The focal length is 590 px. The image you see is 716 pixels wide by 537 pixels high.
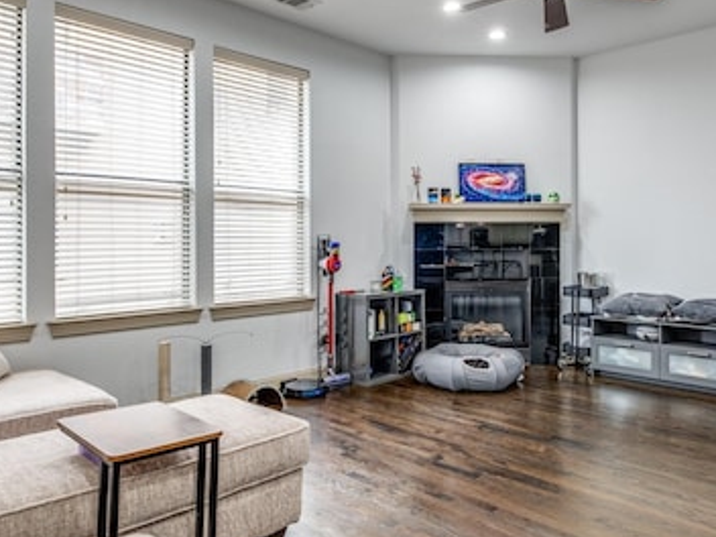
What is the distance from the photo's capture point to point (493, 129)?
5.80m

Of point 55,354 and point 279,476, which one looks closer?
point 279,476

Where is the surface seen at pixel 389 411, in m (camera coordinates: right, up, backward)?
(0.25, -1.04, -4.38)

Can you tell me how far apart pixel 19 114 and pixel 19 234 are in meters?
0.73

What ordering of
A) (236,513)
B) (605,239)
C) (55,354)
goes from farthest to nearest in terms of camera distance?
(605,239)
(55,354)
(236,513)

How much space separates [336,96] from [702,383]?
397 centimetres

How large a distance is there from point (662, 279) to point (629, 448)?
237 centimetres

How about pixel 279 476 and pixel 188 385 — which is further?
pixel 188 385

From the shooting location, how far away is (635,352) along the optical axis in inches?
195

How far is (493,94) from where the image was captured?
5.79 m

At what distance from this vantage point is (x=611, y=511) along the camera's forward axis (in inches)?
105

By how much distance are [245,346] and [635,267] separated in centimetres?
364

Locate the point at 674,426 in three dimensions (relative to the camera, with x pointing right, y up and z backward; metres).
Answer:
(2.15, -1.06, -3.87)

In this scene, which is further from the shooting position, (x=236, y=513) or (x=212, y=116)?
(x=212, y=116)

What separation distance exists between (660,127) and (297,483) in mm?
4665

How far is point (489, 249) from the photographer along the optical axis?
5.78 meters

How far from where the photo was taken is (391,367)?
5.50m

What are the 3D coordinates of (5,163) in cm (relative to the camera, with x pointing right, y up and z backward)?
(-209, 64, -372)

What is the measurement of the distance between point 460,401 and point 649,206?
263 centimetres

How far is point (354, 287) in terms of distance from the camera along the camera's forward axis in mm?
5599

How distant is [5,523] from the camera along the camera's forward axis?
180cm

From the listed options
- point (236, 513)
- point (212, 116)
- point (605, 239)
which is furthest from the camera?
point (605, 239)

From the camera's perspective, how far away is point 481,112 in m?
5.80
